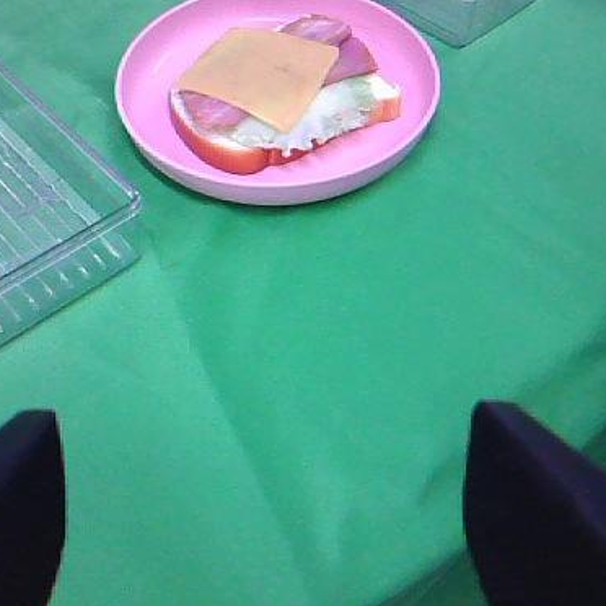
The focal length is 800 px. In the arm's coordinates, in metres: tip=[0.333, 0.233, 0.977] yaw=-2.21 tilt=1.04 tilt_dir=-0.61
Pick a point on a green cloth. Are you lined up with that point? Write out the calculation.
Green cloth: at (266, 391)
Going straight down, the gripper lands: below the picture
Error right in the picture ≈ -0.001 m
Error up in the picture ≈ 0.147 m
Picture right, in the arm's axes = (cos(yaw), sin(yaw)) = (cos(-2.21), sin(-2.21)) = (-0.597, -0.803)
Picture up, in the arm's axes = (-sin(yaw), cos(yaw)) = (0.803, -0.597)
Move = error right × picture right + error up × picture up = -0.001 × (-0.597, -0.803) + 0.147 × (0.803, -0.597) = (0.119, -0.087) m
Target = tip + move = (0.333, 0.233) + (0.119, -0.087) = (0.452, 0.146) m
Length of the move = √(0.119² + (-0.087)²) = 0.147 m
Lined up (within 0.02 m)? 0.147 ≥ 0.02, so no
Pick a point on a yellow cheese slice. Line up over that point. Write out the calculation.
Yellow cheese slice: at (269, 74)
Going straight down, the gripper lands: below the picture
Error right in the picture ≈ 0.001 m
Error up in the picture ≈ 0.364 m
Picture right, in the arm's axes = (cos(yaw), sin(yaw)) = (cos(-2.21), sin(-2.21)) = (-0.597, -0.803)
Picture up, in the arm's axes = (-sin(yaw), cos(yaw)) = (0.803, -0.597)
Move = error right × picture right + error up × picture up = 0.001 × (-0.597, -0.803) + 0.364 × (0.803, -0.597) = (0.292, -0.218) m
Target = tip + move = (0.333, 0.233) + (0.292, -0.218) = (0.625, 0.015) m
Length of the move = √(0.292² + (-0.218)²) = 0.364 m
Lined up before moving (within 0.02 m)? 0.364 ≥ 0.02, so no
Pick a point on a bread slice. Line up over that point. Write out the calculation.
Bread slice: at (364, 100)
Going straight down, the gripper lands: below the picture
Error right in the picture ≈ 0.062 m
Error up in the picture ≈ 0.346 m
Picture right, in the arm's axes = (cos(yaw), sin(yaw)) = (cos(-2.21), sin(-2.21)) = (-0.597, -0.803)
Picture up, in the arm's axes = (-sin(yaw), cos(yaw)) = (0.803, -0.597)
Move = error right × picture right + error up × picture up = 0.062 × (-0.597, -0.803) + 0.346 × (0.803, -0.597) = (0.241, -0.256) m
Target = tip + move = (0.333, 0.233) + (0.241, -0.256) = (0.574, -0.023) m
Length of the move = √(0.241² + (-0.256)²) = 0.352 m
Lined up before moving (within 0.02 m)? 0.352 ≥ 0.02, so no
